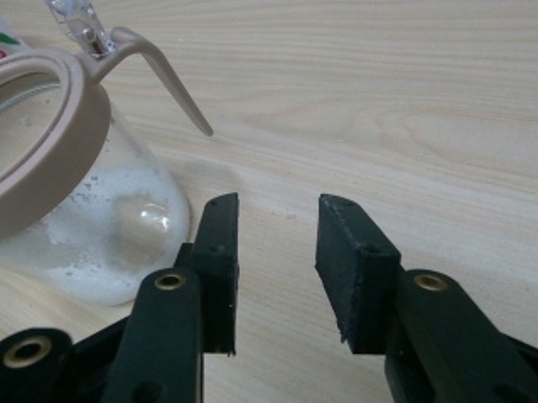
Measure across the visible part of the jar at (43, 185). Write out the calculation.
Actual size ≈ 8.1 cm
Edges: (11, 267), (95, 57)
Apparent size = √((95 - 11)² + (267 - 57)²) = 226 px
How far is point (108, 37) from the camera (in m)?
0.13
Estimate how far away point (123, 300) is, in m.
0.17
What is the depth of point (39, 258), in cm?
12.8
